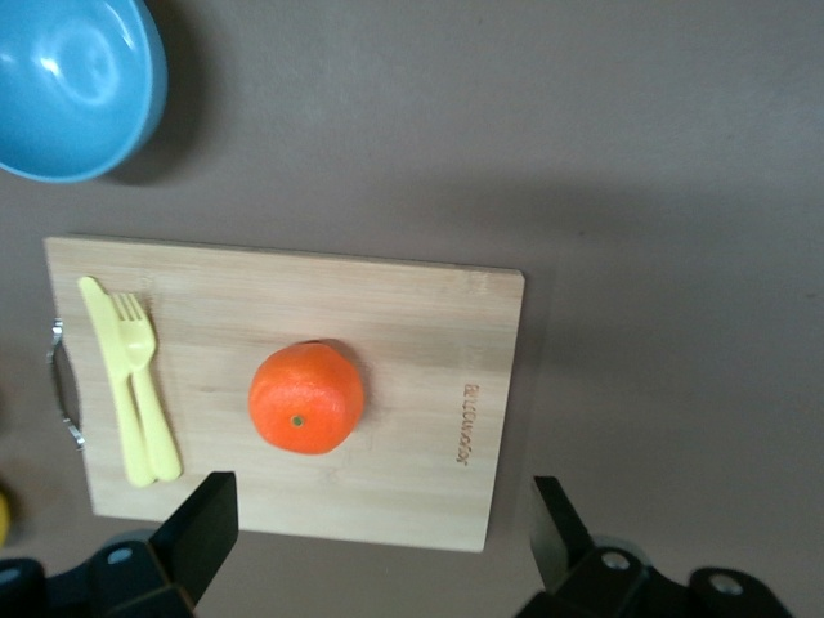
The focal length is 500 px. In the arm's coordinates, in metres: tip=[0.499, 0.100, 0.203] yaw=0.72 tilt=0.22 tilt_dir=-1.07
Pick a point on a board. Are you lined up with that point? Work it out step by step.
Board: at (428, 331)
Spot straight below the gripper: (413, 321)
Error right in the picture ≈ 0.010 m
Error up in the picture ≈ -0.007 m
Picture right, in the arm's axes = (cos(yaw), sin(yaw)) = (cos(0.72), sin(0.72)) = (0.752, 0.659)
Picture up, in the arm's axes = (-sin(yaw), cos(yaw)) = (-0.659, 0.752)
Move = error right × picture right + error up × picture up = 0.010 × (0.752, 0.659) + (-0.007) × (-0.659, 0.752) = (0.012, 0.001) m
Goal = tip + move = (0.499, 0.100) + (0.012, 0.001) = (0.511, 0.101) m
Distance to move = √(0.012² + 0.001²) = 0.012 m
Lined up (within 0.02 m)? 0.012 < 0.02, so yes
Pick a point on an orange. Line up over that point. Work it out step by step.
Orange: at (307, 389)
Spot straight below the gripper: (413, 321)
Error right in the picture ≈ -0.065 m
Error up in the picture ≈ -0.027 m
Picture right, in the arm's axes = (cos(yaw), sin(yaw)) = (cos(0.72), sin(0.72)) = (0.752, 0.659)
Picture up, in the arm's axes = (-sin(yaw), cos(yaw)) = (-0.659, 0.752)
Move = error right × picture right + error up × picture up = -0.065 × (0.752, 0.659) + (-0.027) × (-0.659, 0.752) = (-0.031, -0.063) m
Goal = tip + move = (0.499, 0.100) + (-0.031, -0.063) = (0.468, 0.037) m
Distance to move = √((-0.031)² + (-0.063)²) = 0.070 m
Lined up before the move (within 0.02 m)? 0.070 ≥ 0.02, so no
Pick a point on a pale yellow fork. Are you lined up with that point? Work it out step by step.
Pale yellow fork: at (135, 327)
Spot straight below the gripper: (413, 321)
Error right in the picture ≈ -0.199 m
Error up in the picture ≈ -0.001 m
Picture right, in the arm's axes = (cos(yaw), sin(yaw)) = (cos(0.72), sin(0.72)) = (0.752, 0.659)
Picture up, in the arm's axes = (-sin(yaw), cos(yaw)) = (-0.659, 0.752)
Move = error right × picture right + error up × picture up = -0.199 × (0.752, 0.659) + (-0.001) × (-0.659, 0.752) = (-0.149, -0.132) m
Goal = tip + move = (0.499, 0.100) + (-0.149, -0.132) = (0.350, -0.032) m
Distance to move = √((-0.149)² + (-0.132)²) = 0.199 m
Lined up (within 0.02 m)? 0.199 ≥ 0.02, so no
